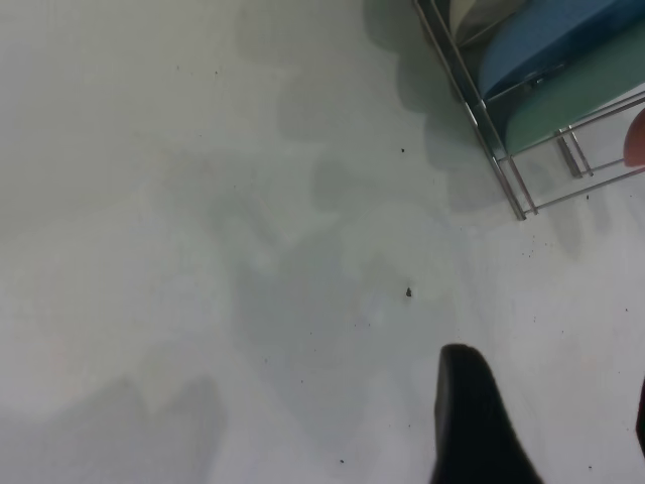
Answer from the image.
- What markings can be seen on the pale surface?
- It has small dark specks scattered across it.
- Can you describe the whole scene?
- A pale, mostly bare surface fills most of the view, with soft shadows falling across it. In the top right corner, a metal wire rack holds several colored, rounded items that look like dishes. Dark, blurry gripper fingers show at the lower right.
- Can you tell me whether point column 239, row 338 or point column 377, row 119 is closer to the camera?
- The nearer one is point column 239, row 338.
- Could you estimate how far point column 5, row 361 is from the camera? Round it.
- That's 19 cm.
- Can you estimate how far the blue plate at column 543, row 39 is from the rack at column 505, row 172? Round it.
- Just about 12 cm.
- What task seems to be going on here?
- The gripper may be loading or unloading dishes at a wire rack, though it isn't visibly holding anything.
- whats closer to the camera the rack at column 505, row 172 or the blue plate at column 543, row 39
- The blue plate is closest.
